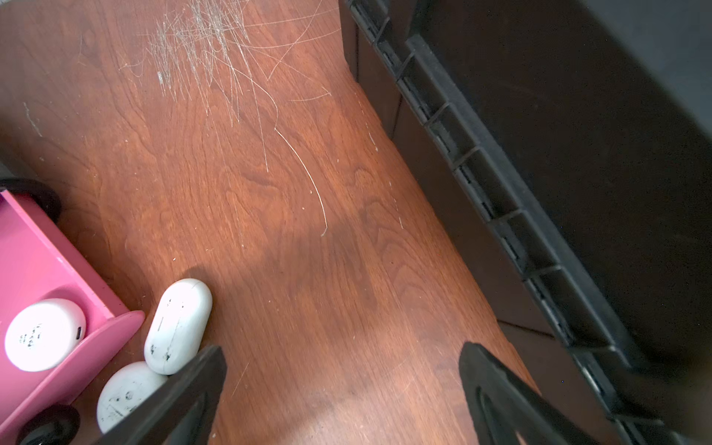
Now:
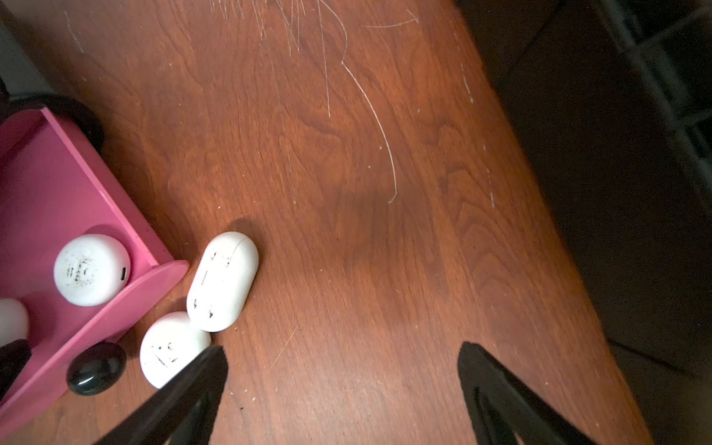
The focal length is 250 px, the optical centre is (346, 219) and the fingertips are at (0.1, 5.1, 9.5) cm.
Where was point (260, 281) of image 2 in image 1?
[214, 320]
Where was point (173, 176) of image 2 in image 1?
[129, 236]
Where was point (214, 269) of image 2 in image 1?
[170, 314]
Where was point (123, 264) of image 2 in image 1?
[78, 324]
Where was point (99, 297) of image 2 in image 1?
[53, 359]
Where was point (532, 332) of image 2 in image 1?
[444, 325]
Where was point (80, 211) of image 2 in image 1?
[35, 280]
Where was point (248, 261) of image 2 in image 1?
[202, 303]
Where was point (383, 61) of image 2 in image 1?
[307, 125]
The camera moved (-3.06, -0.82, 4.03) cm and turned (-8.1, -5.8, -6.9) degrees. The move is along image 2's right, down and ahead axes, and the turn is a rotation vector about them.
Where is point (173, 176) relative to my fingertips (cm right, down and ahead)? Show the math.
Match in image 1: (129, 236)
Lens distortion: small
Without the rotation = (129, 236) rotated by (8.1, 5.8, 6.9) degrees = (170, 178)
Shift in x = 170 - 173 = -3 px, too small to triangulate
Depth by eye ≈ 21.0 cm
Right of the camera ≈ -14.5 cm
Down from the camera ≈ -3.4 cm
Offset = (right, down, depth) - fingertips = (-14.5, -3.4, 21.0) - (0.1, 5.1, 9.5) = (-14.6, -8.5, 11.5) cm
Would closing now pinch that exact spot? no
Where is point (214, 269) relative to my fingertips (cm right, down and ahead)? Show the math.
Match in image 1: (170, 314)
Lens distortion: small, but non-square pixels can throw off triangulation
Depth by eye ≈ 17.1 cm
Right of the camera ≈ -9.0 cm
Down from the camera ≈ 3.2 cm
Offset = (right, down, depth) - fingertips = (-9.0, 3.2, 17.1) - (0.1, 5.1, 9.5) = (-9.1, -1.9, 7.6) cm
Would closing now pinch that exact spot? no
